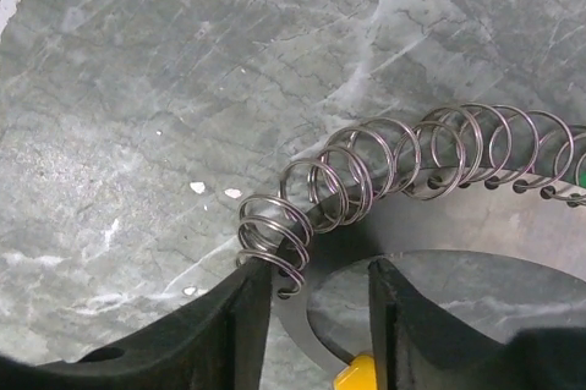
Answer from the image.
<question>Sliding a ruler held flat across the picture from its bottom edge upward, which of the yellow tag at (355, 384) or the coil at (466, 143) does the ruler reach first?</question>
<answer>the yellow tag</answer>
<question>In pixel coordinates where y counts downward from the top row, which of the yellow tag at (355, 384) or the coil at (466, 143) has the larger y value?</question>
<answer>the yellow tag</answer>
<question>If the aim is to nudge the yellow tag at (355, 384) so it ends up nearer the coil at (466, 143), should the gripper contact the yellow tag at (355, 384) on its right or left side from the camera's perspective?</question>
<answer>left</answer>
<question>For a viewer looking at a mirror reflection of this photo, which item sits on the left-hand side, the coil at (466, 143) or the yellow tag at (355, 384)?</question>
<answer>the coil</answer>
